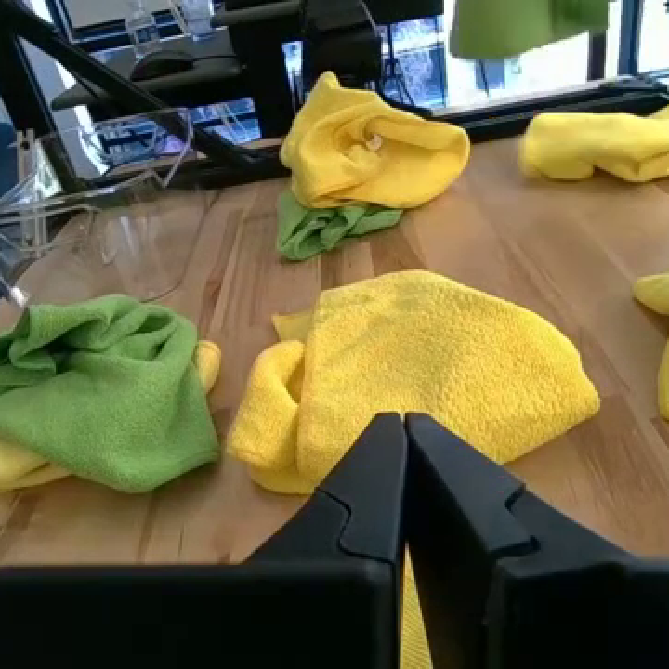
<question>The green cloth at [82, 389] would fall on which page of a book spread, left or right, if the image is printed as-is?</question>
<answer>Left.</answer>
<question>The green cloth at [82, 389] lands on which side, left or right, if the image is flipped side-to-side?</question>
<answer>Right.</answer>
